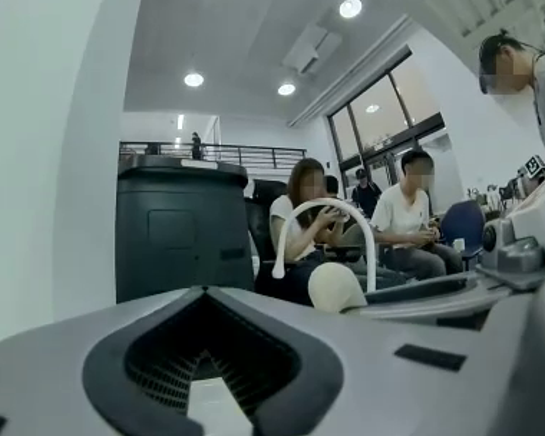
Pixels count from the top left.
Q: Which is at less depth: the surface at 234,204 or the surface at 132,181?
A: the surface at 132,181
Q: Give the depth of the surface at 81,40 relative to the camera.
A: 5.7 inches
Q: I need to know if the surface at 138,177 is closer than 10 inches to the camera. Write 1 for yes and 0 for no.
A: 0
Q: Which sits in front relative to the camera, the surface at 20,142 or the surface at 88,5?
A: the surface at 20,142
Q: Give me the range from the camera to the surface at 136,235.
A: 22.3 inches
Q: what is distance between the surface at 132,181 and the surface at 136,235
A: 6.8 inches
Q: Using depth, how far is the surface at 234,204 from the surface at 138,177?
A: 13.7 inches
